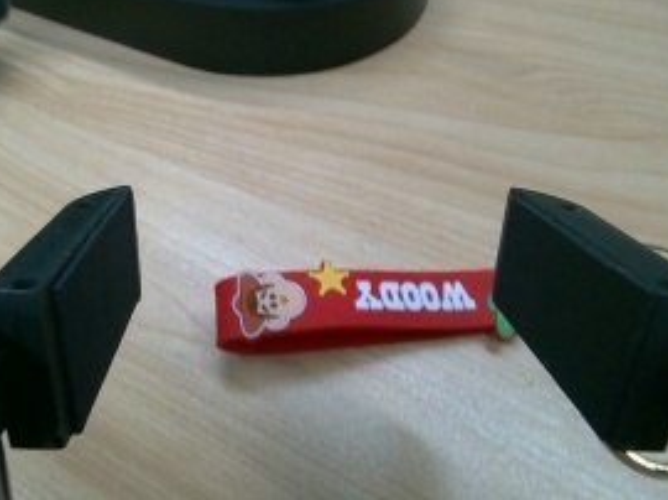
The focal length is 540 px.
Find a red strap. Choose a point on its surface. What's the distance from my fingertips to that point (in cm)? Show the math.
Where the fingertips would meet: pixel (316, 234), depth ≈ 11.2 cm
Red strap: pixel (350, 305), depth ≈ 13.2 cm
Forward = object depth - fingertip depth = 13.2 - 11.2 = 2.0 cm
Right of the fingertips ≈ 1.0 cm
Down from the fingertips ≈ 1.9 cm
Total distance = √(forward² + right² + down²) = √(2.0² + 1.0² + 1.9²) = 2.9 cm
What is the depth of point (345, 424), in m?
0.126
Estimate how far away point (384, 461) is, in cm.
12.1
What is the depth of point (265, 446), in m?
0.123
